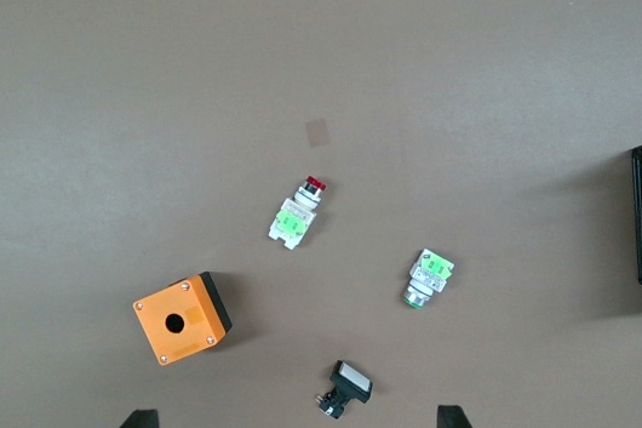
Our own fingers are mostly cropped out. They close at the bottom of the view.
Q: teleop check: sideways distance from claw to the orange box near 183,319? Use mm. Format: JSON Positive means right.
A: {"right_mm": -149}
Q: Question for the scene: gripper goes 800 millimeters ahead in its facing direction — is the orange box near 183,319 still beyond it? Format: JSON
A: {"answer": false}
